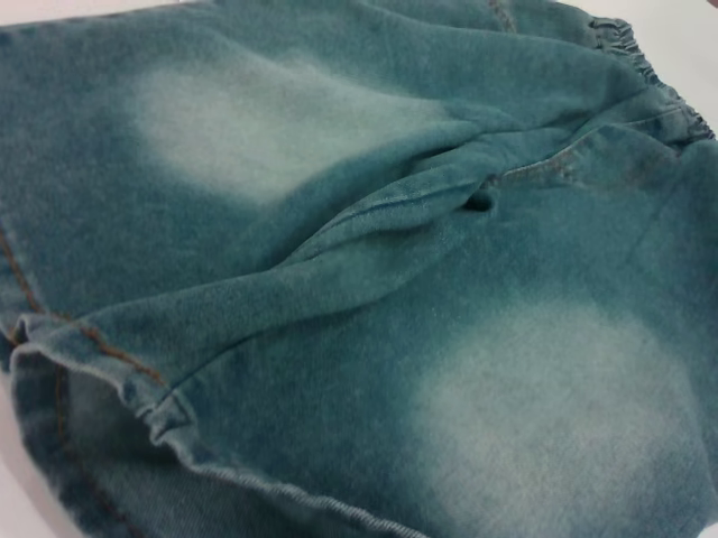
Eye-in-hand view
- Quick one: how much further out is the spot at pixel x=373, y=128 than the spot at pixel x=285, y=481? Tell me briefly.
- Looks like 14.0 centimetres.
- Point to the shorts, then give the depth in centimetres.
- x=359, y=280, 27.5 centimetres
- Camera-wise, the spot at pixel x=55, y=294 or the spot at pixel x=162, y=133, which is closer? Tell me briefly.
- The spot at pixel x=55, y=294, I think.
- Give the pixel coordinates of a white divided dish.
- I can't find the white divided dish in this picture.
